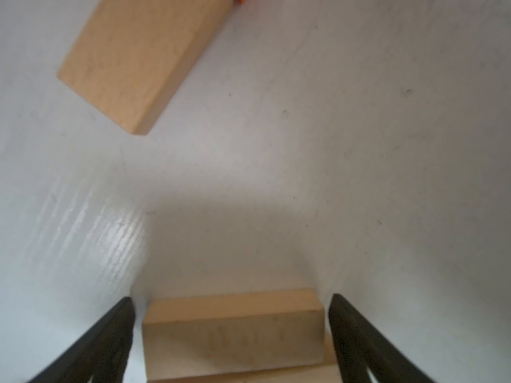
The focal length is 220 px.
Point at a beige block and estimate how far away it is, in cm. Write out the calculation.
Position in the image: (232, 334)
Edge pixels: (144, 341), (325, 324)
Size in the image = √((325 − 144)² + (341 − 324)²) = 182 px
Real size ≈ 7.2 cm
Depth = focal length × real size ÷ size in the image = 220 × 7.2 ÷ 182 = 8.7 cm
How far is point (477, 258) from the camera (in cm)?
11.3
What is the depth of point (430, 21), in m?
0.092
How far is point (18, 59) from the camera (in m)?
0.078
